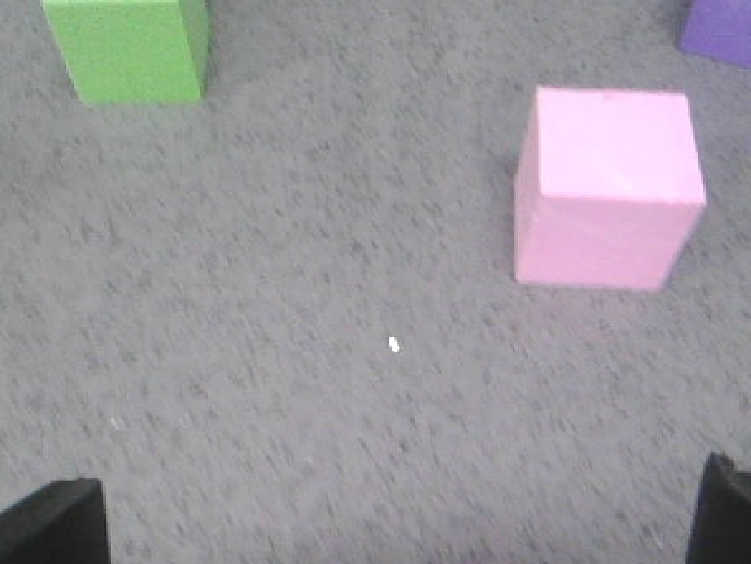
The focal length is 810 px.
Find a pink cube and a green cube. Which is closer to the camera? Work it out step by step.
Pink cube: pixel (609, 182), depth ≈ 30.9 cm
Green cube: pixel (131, 37), depth ≈ 38.0 cm
Comparison: 30.9 < 38.0
Closer to the camera: pink cube
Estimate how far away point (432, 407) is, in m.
0.32
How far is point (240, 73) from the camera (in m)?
0.43
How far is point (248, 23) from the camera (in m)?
0.45
